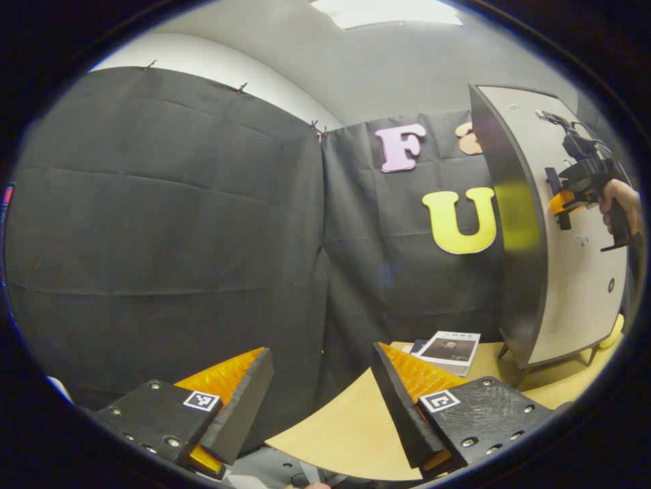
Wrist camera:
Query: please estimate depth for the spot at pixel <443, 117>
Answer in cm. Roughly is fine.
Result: 96 centimetres.
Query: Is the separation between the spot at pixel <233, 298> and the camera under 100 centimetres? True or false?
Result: True.
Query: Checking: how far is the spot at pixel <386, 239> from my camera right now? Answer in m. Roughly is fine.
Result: 1.07 metres.
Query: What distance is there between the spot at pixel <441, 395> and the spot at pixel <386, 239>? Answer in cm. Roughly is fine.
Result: 104 centimetres.
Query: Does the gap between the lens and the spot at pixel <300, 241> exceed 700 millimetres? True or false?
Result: True.
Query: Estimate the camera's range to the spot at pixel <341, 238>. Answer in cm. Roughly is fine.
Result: 116 centimetres.
